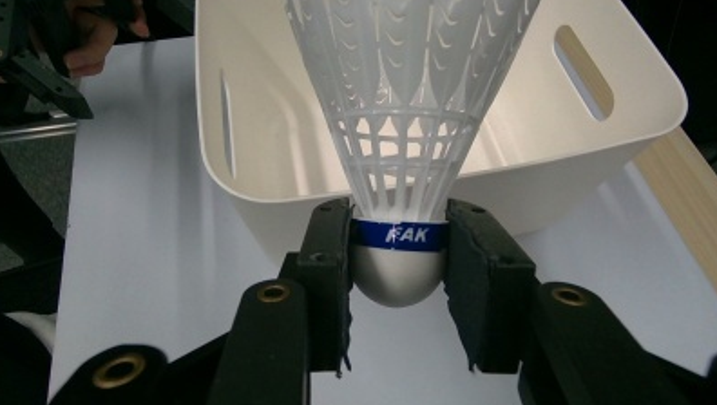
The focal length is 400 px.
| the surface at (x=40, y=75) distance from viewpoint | 217 millimeters |
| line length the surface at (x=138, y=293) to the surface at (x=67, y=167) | 1051 millimeters |
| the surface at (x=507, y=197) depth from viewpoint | 229 millimeters |
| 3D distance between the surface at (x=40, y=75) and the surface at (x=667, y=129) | 339 millimeters |
